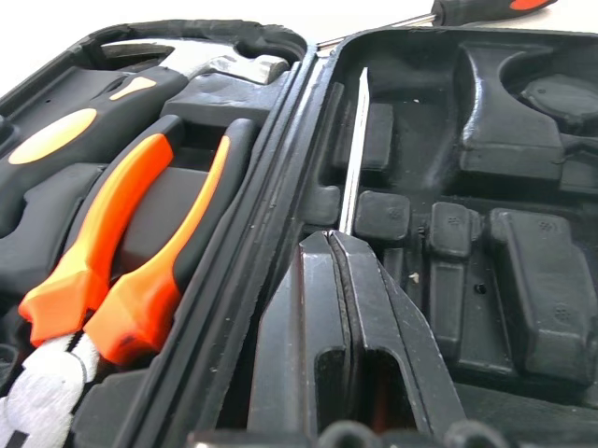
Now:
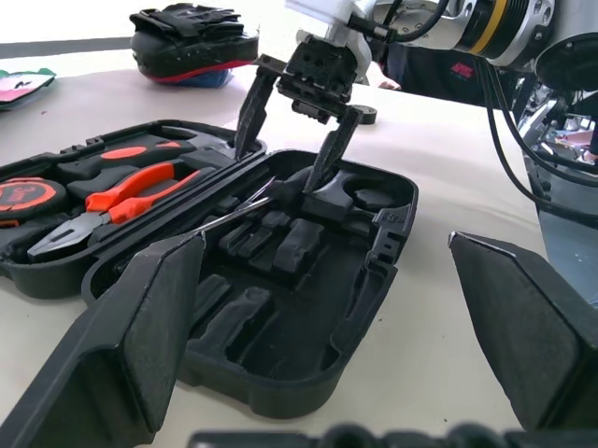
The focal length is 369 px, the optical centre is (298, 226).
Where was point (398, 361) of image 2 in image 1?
out of view
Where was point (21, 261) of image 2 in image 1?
out of view
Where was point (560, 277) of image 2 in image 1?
on the gripper
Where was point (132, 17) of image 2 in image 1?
out of view
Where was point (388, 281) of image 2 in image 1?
out of view
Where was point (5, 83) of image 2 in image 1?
out of view
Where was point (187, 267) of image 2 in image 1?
on the gripper
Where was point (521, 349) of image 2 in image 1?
on the gripper
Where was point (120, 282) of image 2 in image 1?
on the gripper
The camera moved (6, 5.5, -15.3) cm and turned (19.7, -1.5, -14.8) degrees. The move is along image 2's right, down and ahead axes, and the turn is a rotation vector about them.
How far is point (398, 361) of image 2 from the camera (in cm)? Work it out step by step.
Same point in image 1: out of view, so can't triangulate
Depth ≈ 18.7 cm
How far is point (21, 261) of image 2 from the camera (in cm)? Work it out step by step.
Same point in image 1: out of view, so can't triangulate
Depth ≈ 20.0 cm
